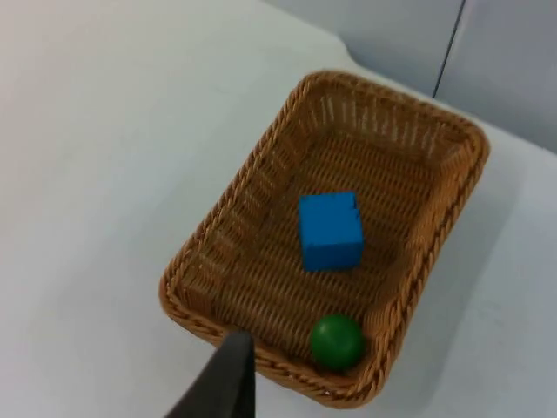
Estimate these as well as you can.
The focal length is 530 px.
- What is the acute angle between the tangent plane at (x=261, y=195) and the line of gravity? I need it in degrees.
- approx. 21°
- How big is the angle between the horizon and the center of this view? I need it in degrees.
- approx. 59°
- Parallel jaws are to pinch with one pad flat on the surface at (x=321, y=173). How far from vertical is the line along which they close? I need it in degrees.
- approx. 1°
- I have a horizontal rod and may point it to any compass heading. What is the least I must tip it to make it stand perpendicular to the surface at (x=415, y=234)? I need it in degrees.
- approx. 22°
